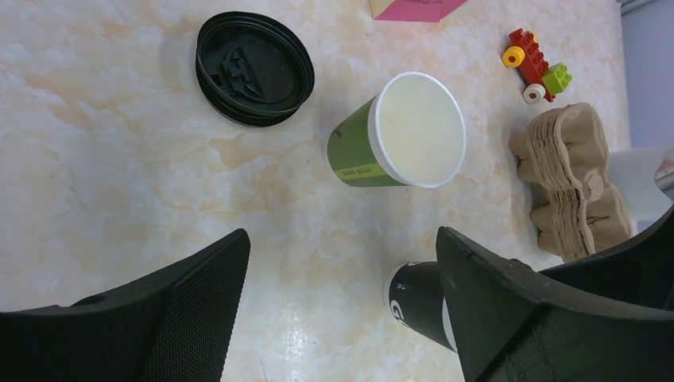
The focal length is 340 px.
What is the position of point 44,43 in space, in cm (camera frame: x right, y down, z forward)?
(-20.7, -10.2, 23.6)

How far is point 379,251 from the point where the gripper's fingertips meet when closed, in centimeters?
21.7

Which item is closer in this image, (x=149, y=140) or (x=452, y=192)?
(x=149, y=140)

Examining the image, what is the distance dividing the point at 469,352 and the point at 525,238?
1.433 ft

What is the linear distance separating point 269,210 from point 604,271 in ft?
0.839

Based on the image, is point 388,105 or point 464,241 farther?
point 388,105

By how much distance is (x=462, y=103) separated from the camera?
1.466ft

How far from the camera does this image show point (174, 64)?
10.88 inches

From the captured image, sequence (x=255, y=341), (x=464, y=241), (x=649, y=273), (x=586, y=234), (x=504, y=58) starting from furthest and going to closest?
(x=504, y=58) > (x=586, y=234) > (x=255, y=341) > (x=649, y=273) > (x=464, y=241)

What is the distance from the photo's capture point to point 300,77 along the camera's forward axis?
294 millimetres

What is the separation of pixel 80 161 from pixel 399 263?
11.61 inches

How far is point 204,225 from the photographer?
27.7cm

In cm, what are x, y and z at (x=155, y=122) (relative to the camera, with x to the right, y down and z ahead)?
(-14.6, -5.4, 26.6)

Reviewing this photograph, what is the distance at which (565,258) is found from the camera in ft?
1.467

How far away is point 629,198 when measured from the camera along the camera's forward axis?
18.39 inches

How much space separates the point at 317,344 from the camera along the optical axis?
315 millimetres

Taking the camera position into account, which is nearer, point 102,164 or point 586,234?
point 102,164

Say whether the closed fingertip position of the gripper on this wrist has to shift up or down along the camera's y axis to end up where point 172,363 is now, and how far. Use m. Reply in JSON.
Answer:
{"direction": "down", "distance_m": 0.022}

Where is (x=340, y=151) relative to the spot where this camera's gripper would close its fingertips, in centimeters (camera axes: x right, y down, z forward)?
(-0.2, -5.3, 14.9)

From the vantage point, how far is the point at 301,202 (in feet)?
1.051

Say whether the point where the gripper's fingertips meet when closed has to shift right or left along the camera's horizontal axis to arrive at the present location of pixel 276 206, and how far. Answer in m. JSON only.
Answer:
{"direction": "left", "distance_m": 0.059}

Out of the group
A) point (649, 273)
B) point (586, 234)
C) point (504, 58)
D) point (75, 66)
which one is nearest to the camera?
point (649, 273)

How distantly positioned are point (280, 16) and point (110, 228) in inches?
9.33

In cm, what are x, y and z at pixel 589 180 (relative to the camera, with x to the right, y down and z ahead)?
(31.2, -1.4, 43.0)

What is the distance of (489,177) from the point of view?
458 mm

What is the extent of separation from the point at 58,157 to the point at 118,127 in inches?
1.65

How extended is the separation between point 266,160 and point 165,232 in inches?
3.97
